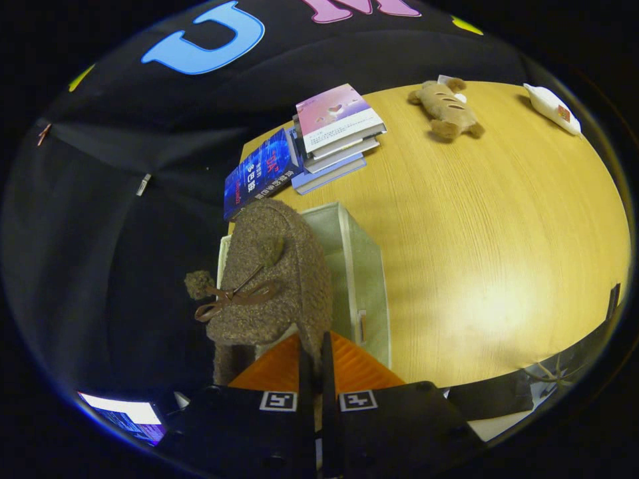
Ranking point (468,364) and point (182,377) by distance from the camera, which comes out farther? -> Point (182,377) is the farther one.
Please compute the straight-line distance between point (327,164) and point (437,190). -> I get 223 mm.
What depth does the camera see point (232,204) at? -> I'd estimate 544 mm.
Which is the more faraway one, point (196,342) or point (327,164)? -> Farther: point (196,342)
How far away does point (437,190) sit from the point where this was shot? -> Maybe 344 mm.
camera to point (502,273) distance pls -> Maybe 249 mm.
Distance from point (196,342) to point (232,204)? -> That's roughly 697 mm.
